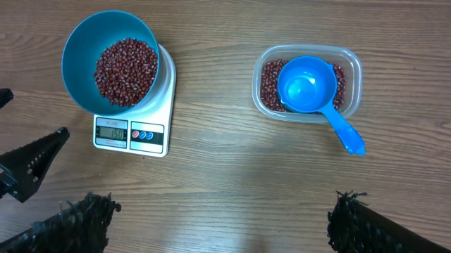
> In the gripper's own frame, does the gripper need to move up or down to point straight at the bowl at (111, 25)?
up
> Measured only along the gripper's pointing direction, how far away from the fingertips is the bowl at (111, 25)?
about 13.7 inches
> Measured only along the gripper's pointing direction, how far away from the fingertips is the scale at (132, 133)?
about 12.5 inches
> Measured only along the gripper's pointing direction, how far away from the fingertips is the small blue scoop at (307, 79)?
about 12.4 inches
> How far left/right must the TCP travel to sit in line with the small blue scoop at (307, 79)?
right: 5.6 inches
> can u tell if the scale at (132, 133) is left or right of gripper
left
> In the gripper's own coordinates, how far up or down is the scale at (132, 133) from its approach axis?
down: 4.9 inches
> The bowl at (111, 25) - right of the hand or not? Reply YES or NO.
NO
